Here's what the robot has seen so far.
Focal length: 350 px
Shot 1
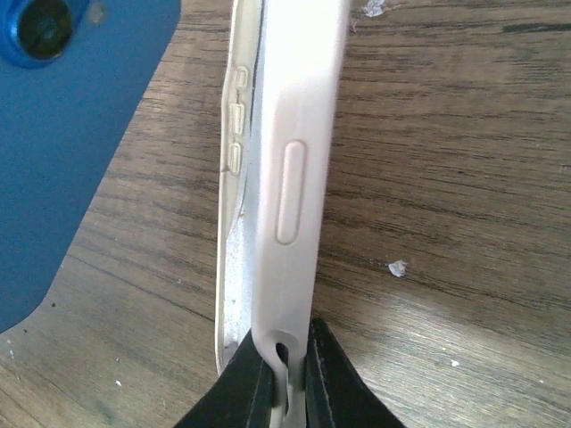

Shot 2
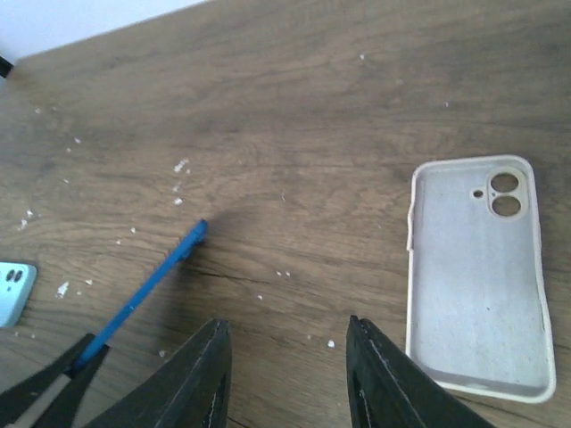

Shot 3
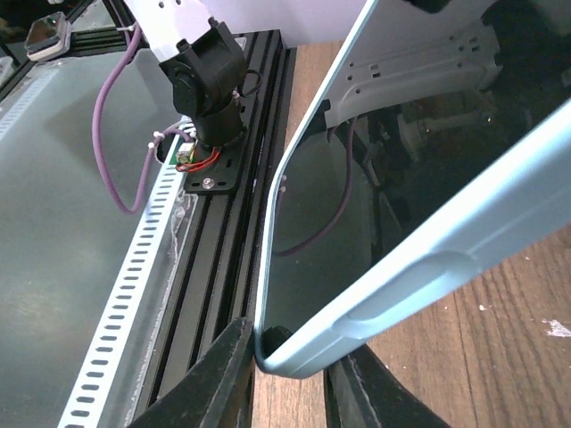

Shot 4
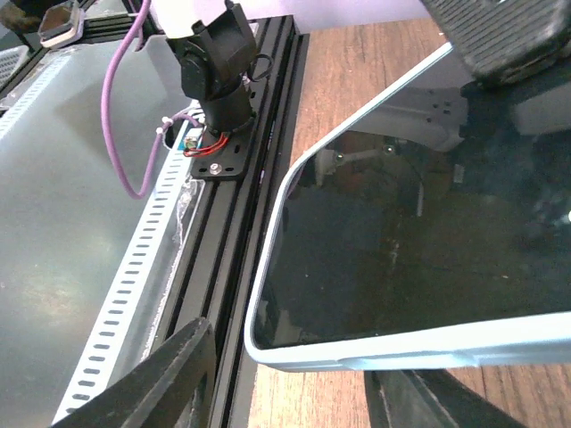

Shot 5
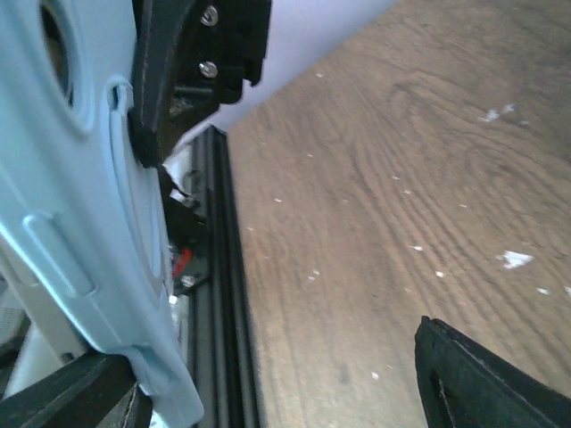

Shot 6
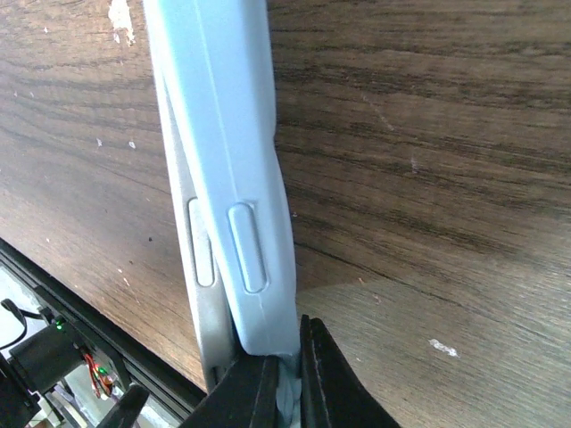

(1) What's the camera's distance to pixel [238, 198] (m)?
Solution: approximately 0.056 meters
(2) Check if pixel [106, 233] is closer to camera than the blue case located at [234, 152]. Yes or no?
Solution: no
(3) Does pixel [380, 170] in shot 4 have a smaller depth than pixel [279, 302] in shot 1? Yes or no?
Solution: no
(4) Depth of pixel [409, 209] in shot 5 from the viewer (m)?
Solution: approximately 0.355 meters
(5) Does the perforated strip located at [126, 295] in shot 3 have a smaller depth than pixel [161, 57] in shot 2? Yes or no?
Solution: yes
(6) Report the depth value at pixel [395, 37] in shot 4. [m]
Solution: approximately 0.545 meters
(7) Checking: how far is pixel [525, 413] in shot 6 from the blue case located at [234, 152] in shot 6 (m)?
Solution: approximately 0.120 meters
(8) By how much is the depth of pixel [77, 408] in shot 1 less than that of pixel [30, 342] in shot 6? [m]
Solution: 0.169 meters
